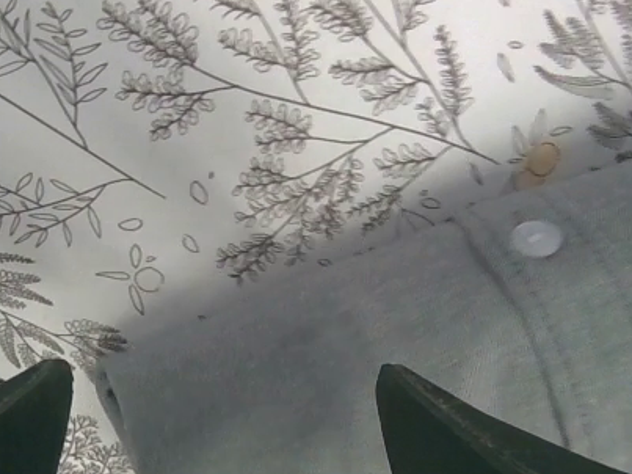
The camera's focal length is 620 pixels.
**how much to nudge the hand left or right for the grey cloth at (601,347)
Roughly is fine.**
Right by 10 cm

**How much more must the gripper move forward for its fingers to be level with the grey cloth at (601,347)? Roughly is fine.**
Approx. 1 cm

